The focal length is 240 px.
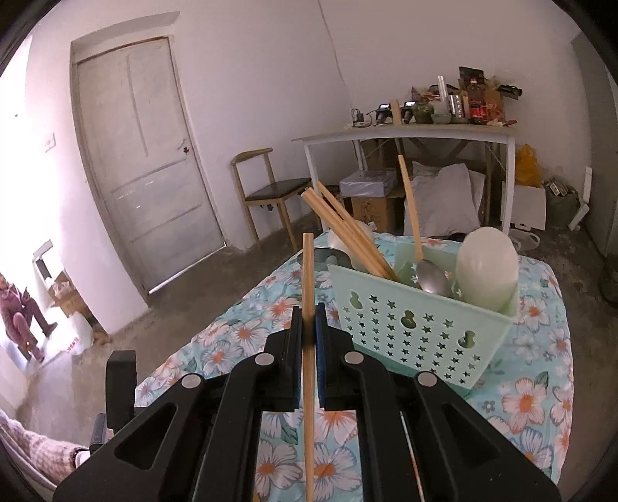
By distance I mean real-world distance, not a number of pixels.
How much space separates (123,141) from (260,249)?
1347 mm

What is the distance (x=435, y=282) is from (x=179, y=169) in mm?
1841

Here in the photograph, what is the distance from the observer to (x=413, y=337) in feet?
0.66

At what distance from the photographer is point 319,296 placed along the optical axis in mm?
379

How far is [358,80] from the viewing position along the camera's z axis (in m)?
1.96

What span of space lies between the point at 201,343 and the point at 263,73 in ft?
6.78

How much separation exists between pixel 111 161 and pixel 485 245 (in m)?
1.91

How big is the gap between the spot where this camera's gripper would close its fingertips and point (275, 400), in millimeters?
64

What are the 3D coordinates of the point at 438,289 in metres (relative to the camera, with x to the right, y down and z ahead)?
(0.109, 0.028, 0.173)

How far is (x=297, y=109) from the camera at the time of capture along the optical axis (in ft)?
6.06

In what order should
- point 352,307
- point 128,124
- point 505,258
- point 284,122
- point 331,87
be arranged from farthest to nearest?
point 331,87 > point 284,122 > point 128,124 > point 352,307 > point 505,258

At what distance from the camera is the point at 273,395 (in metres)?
0.07

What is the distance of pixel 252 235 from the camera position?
184.2cm

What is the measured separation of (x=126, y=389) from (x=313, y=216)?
6.684 ft

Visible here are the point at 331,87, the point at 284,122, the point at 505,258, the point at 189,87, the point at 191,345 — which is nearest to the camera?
the point at 505,258

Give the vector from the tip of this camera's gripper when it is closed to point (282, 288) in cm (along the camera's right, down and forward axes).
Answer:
(-4.3, 2.3, 30.2)

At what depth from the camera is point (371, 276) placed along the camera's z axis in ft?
0.66

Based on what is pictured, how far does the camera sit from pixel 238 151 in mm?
1635

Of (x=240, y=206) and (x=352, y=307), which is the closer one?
(x=352, y=307)

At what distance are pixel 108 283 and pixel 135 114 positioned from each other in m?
1.20

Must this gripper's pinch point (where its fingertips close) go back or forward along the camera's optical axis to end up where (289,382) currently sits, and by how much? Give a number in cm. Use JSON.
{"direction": "back", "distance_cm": 5.7}

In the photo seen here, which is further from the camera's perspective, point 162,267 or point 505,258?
point 162,267

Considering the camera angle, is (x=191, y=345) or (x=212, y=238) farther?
(x=212, y=238)

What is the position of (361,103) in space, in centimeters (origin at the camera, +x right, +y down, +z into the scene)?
(59.1, -161.4, 211.0)

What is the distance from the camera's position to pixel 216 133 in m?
1.50

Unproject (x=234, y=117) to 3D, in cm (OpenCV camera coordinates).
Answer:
(-54.1, -105.2, 153.4)

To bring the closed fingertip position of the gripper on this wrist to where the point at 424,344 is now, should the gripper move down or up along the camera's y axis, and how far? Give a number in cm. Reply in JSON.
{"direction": "down", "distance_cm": 4.8}
